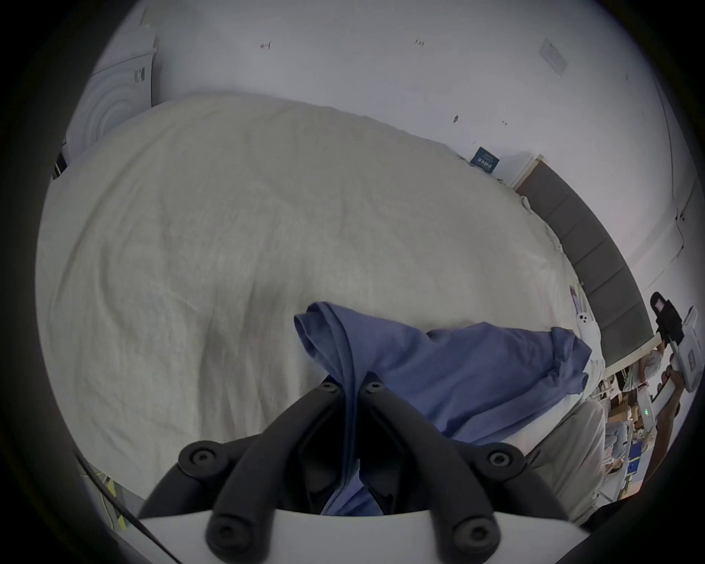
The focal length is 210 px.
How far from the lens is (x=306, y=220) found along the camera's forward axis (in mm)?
247

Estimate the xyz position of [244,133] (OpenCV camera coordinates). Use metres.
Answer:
(-0.232, -0.319, 0.329)

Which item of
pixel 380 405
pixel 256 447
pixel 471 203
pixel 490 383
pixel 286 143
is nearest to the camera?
pixel 256 447

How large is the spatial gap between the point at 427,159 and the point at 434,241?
0.427 meters

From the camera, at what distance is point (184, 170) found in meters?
0.225

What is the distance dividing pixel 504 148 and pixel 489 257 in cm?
106.9

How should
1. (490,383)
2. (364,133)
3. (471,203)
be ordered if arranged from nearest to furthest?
1. (490,383)
2. (471,203)
3. (364,133)

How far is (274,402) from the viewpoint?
5.46 inches

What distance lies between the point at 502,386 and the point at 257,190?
1.360 ft

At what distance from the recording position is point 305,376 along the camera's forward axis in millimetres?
158

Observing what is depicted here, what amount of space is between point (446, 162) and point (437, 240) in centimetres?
54.2

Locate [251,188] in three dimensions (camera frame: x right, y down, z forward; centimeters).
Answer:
(-14.0, -13.0, 24.8)

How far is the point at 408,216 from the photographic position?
1.074 ft

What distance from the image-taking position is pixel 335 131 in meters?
0.458

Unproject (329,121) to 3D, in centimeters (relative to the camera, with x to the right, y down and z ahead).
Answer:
(-7.3, -49.7, 51.4)

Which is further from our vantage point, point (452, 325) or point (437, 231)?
point (437, 231)

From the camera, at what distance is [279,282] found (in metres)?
0.194

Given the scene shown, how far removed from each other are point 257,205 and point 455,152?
1.102m

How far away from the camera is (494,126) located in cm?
74.0

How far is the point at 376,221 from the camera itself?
290 millimetres

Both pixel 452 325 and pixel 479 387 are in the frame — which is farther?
pixel 452 325

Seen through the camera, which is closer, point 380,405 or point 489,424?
point 380,405

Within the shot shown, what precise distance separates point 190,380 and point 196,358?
2.0 cm
